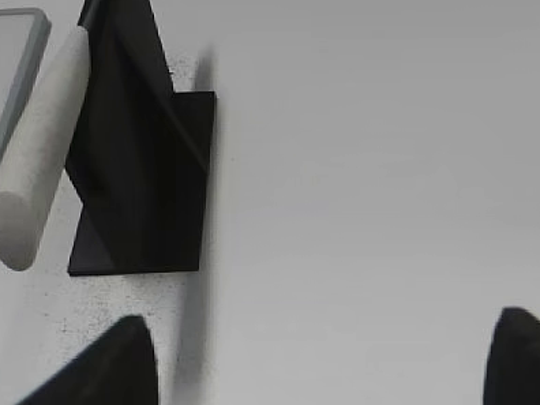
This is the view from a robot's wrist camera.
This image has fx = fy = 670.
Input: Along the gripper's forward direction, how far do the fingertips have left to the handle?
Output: ~147 millimeters
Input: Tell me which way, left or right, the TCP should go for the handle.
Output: left
